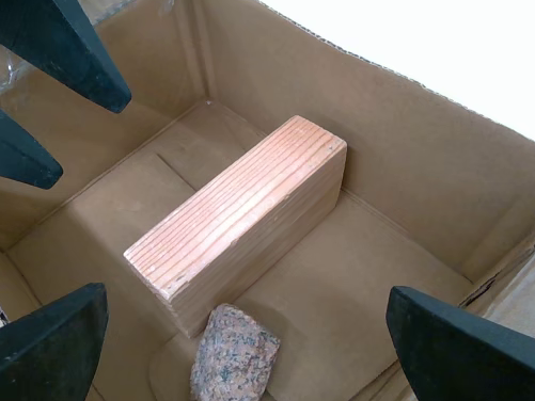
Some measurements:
Measured in real life, the narrower of the block at (x=227, y=235) and the rock is the rock.
To get the block at (x=227, y=235) to the position of the rock at (x=237, y=350), move it in camera terms 0 inches to the right, 2 inches down and 0 inches forward.
